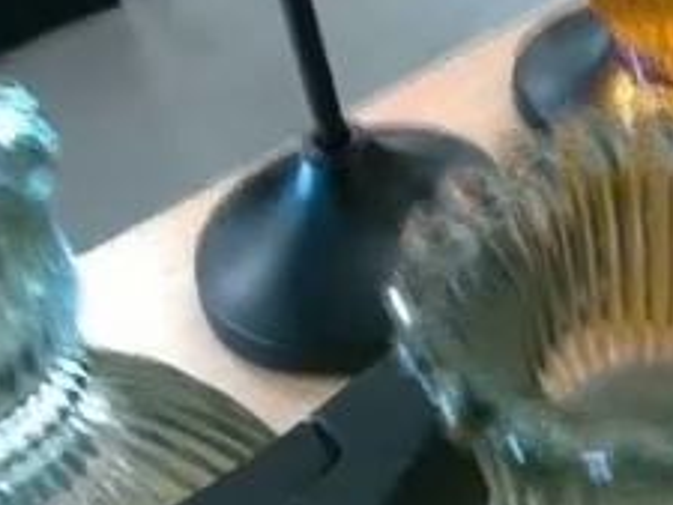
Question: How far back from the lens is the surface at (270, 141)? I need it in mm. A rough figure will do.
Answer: 1997 mm.

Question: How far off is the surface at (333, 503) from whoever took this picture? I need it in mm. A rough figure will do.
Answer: 65 mm.

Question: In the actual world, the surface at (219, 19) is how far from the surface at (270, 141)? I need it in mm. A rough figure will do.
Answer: 554 mm.

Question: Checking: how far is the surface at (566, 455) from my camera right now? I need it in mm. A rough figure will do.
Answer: 69 mm.

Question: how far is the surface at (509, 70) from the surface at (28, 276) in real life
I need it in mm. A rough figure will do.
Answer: 165 mm.

